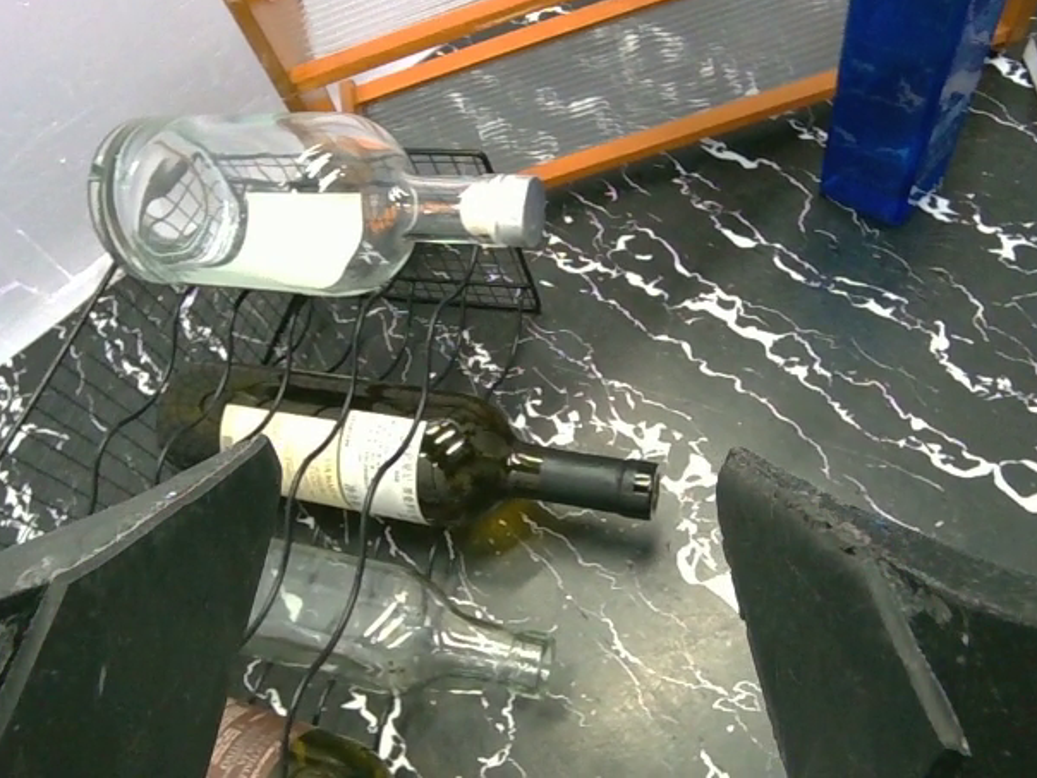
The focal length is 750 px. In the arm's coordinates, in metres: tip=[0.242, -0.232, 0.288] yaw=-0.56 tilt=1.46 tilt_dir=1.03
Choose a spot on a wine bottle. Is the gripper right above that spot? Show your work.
Wine bottle: at (261, 201)
Where the gripper would land: (611, 698)
Gap right in the picture ≈ -0.151 m
Gap up in the picture ≈ 0.222 m
Picture right, in the arm's axes = (cos(yaw), sin(yaw)) = (cos(-0.56), sin(-0.56)) = (0.847, -0.531)
Picture up, in the arm's axes = (-sin(yaw), cos(yaw)) = (0.531, 0.847)
Move = gap right × picture right + gap up × picture up = -0.151 × (0.847, -0.531) + 0.222 × (0.531, 0.847) = (-0.010, 0.268) m
Target = tip + move = (0.242, -0.232) + (-0.010, 0.268) = (0.232, 0.036) m
Distance to move = √((-0.010)² + 0.268²) = 0.268 m
Lined up (within 0.02 m)? 0.268 ≥ 0.02, so no
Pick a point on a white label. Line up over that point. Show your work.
White label: at (301, 224)
Where the gripper would land: (611, 698)
Gap right in the picture ≈ -0.126 m
Gap up in the picture ≈ 0.202 m
Picture right, in the arm's axes = (cos(yaw), sin(yaw)) = (cos(-0.56), sin(-0.56)) = (0.847, -0.531)
Picture up, in the arm's axes = (-sin(yaw), cos(yaw)) = (0.531, 0.847)
Move = gap right × picture right + gap up × picture up = -0.126 × (0.847, -0.531) + 0.202 × (0.531, 0.847) = (0.001, 0.238) m
Target = tip + move = (0.242, -0.232) + (0.001, 0.238) = (0.243, 0.006) m
Distance to move = √(0.001² + 0.238²) = 0.238 m
Lined up to begin with (within 0.02 m)? 0.238 ≥ 0.02, so no
